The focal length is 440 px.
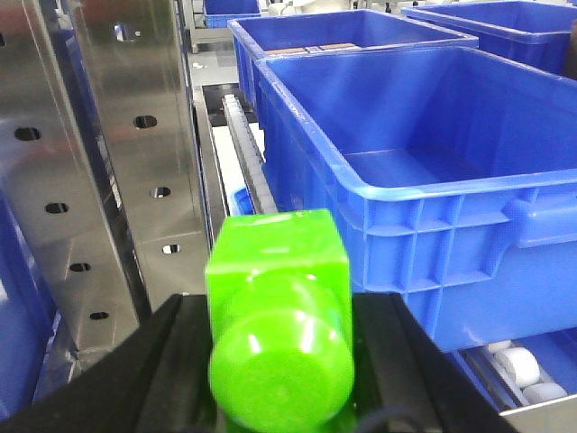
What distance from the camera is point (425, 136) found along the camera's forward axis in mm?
707

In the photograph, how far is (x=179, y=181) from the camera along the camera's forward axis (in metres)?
0.268

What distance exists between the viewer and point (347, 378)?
0.280ft

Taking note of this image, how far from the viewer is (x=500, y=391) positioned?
35.9 centimetres

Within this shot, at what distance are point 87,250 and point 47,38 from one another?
0.427 feet

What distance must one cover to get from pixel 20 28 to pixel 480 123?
1.881ft

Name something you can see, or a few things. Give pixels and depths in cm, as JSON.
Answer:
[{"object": "bright green block", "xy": [280, 316], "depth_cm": 8.4}, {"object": "large blue bin", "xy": [424, 193], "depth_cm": 26.7}]

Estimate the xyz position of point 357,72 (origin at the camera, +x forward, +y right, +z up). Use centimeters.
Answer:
(62.6, 11.1, 17.4)

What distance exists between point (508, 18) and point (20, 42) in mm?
1212

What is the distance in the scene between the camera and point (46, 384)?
37.1 centimetres

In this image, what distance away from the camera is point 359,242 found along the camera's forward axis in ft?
0.970

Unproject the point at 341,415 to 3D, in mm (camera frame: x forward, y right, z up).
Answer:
(89, 12, -43)

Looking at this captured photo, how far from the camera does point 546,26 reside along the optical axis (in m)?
1.053

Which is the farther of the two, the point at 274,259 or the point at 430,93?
the point at 430,93

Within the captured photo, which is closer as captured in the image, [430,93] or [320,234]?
[320,234]

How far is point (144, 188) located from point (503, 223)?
23.0 cm

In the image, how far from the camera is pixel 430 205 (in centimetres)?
27.5

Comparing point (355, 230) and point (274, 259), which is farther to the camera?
point (355, 230)
